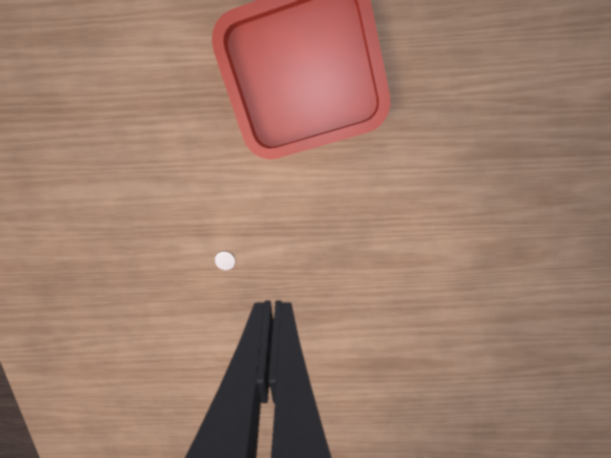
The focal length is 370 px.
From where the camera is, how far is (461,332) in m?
0.346

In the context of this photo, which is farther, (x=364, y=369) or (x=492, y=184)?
(x=364, y=369)

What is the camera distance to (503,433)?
1.262ft

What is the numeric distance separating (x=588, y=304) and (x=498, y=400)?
12.5 cm

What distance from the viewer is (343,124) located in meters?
0.284

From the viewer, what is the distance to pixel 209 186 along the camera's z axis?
309 millimetres

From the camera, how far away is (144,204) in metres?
0.317

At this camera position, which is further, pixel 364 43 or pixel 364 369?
pixel 364 369

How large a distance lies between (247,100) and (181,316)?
0.679 feet

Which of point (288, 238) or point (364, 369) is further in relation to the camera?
point (364, 369)

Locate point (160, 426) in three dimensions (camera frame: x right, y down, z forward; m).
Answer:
(-0.156, 0.213, 0.403)

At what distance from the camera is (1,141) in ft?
0.998

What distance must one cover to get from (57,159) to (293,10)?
222 millimetres

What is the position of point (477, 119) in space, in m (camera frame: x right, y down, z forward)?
(0.130, -0.082, 0.282)

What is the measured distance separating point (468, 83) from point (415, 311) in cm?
19.5

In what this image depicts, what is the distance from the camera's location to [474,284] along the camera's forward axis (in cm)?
32.8

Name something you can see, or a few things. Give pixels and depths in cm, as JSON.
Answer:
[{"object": "coin", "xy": [224, 260], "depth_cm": 32.9}, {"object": "tray", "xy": [302, 72], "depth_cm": 27.3}]

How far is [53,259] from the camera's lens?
33.9 centimetres
